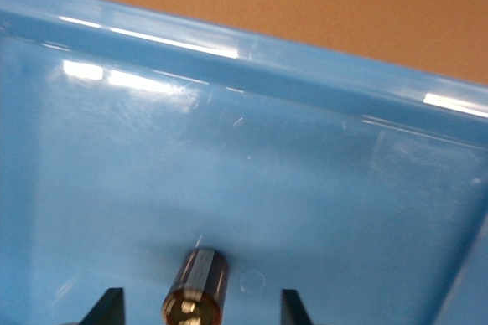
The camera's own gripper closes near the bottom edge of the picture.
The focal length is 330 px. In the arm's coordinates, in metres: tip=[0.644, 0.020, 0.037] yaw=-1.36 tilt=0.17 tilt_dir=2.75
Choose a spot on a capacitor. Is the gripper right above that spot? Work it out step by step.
Capacitor: at (192, 307)
Where the gripper would land: (201, 312)
Error right in the picture ~ -0.002 m
Error up in the picture ~ 0.009 m
Picture right, in the arm's axes = (cos(yaw), sin(yaw)) = (cos(-1.36), sin(-1.36)) = (0.209, -0.978)
Picture up, in the arm's axes = (-sin(yaw), cos(yaw)) = (0.978, 0.209)
Move = error right * picture right + error up * picture up = -0.002 * (0.209, -0.978) + 0.009 * (0.978, 0.209) = (0.008, 0.004) m
Target = tip + move = (0.644, 0.020) + (0.008, 0.004) = (0.652, 0.024) m
Distance to move = sqrt(0.008**2 + 0.004**2) = 0.009 m
Lined up (within 0.02 m)? 0.009 < 0.02, so yes
